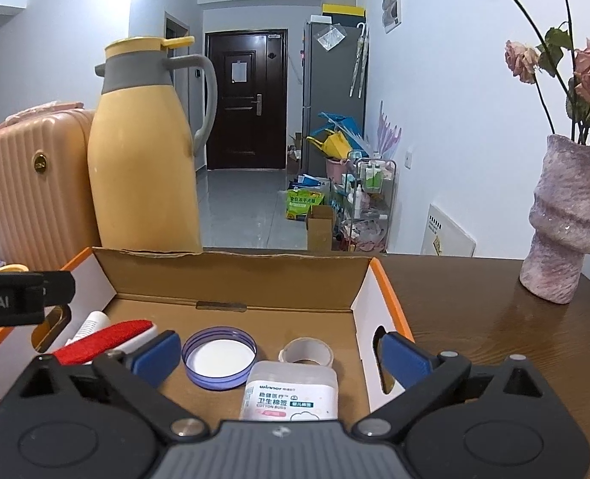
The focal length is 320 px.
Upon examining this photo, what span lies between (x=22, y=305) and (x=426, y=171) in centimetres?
155.0

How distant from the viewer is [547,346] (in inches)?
10.87

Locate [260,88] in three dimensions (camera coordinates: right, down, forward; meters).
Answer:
(-0.444, -2.057, 3.965)

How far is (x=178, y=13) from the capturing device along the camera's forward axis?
278.5 centimetres

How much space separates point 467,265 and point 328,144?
84.82 inches

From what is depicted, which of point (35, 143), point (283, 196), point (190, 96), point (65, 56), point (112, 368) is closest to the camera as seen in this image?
point (112, 368)

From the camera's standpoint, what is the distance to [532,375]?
0.066 m

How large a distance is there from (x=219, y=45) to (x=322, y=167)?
8.546 ft

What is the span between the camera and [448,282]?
0.412 meters

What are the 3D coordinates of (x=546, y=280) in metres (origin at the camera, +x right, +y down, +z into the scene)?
(0.374, 0.053, 0.359)

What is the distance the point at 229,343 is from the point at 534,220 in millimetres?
448

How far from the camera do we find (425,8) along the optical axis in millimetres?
1166

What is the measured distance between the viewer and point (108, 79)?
28.9 cm

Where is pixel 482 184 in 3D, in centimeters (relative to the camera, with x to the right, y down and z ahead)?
(63.2, -19.3, 92.8)

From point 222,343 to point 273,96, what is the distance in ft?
13.967

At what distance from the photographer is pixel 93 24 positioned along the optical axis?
180.1 cm

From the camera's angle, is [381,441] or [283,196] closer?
[381,441]

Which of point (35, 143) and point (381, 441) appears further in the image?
point (35, 143)

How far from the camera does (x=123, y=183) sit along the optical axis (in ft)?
1.033

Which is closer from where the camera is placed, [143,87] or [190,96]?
[143,87]

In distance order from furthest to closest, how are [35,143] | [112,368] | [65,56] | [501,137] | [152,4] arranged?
1. [152,4]
2. [65,56]
3. [501,137]
4. [35,143]
5. [112,368]

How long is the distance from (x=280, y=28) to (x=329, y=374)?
4548 mm

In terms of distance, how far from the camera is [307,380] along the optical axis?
19.8cm
